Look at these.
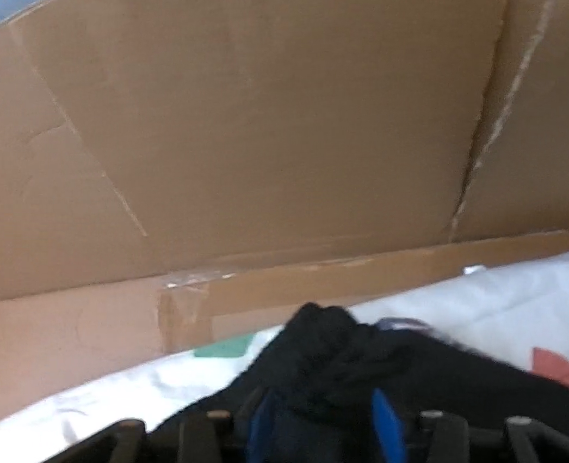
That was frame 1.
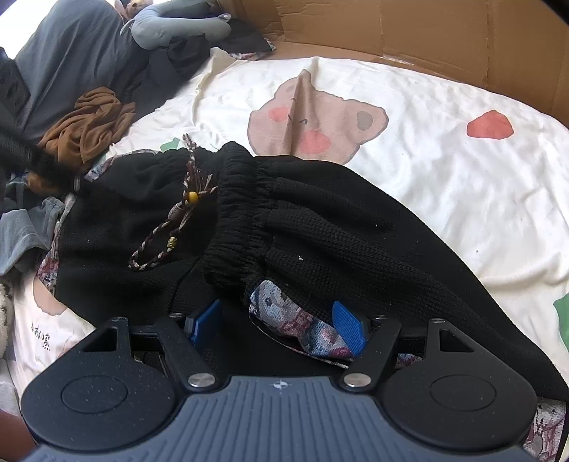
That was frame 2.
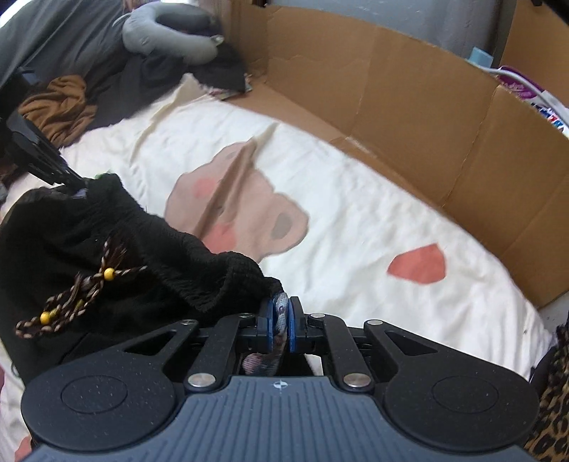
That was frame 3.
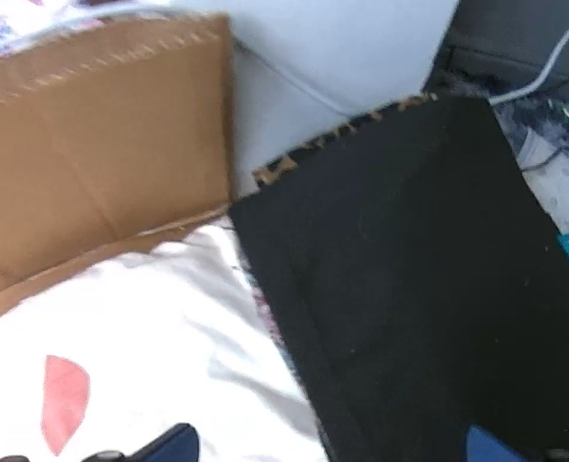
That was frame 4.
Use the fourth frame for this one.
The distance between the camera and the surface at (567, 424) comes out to 0.248 m.
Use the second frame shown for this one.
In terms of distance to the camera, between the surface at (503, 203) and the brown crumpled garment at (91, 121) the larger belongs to the brown crumpled garment at (91, 121).
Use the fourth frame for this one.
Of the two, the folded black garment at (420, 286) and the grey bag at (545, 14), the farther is the grey bag.
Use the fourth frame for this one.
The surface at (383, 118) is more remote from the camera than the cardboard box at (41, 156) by 0.055 m.
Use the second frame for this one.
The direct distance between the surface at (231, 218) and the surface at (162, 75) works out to 0.470 m.
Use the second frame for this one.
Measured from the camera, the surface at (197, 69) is 0.441 m away.
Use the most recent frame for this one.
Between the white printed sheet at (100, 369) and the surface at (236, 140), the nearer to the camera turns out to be the white printed sheet at (100, 369).
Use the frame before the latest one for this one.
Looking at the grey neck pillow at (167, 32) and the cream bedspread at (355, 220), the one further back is the grey neck pillow.
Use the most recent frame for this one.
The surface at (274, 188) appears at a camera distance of 0.313 m.
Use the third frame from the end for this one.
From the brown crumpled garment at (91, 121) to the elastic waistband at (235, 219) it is 0.502 m.
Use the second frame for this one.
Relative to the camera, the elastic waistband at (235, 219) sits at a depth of 0.168 m.
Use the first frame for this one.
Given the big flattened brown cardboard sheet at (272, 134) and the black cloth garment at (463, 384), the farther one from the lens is the big flattened brown cardboard sheet.
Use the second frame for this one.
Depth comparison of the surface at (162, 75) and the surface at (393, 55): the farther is the surface at (162, 75).
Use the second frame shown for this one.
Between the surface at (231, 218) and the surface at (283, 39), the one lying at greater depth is the surface at (283, 39).
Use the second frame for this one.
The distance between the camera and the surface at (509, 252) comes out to 0.159 m.
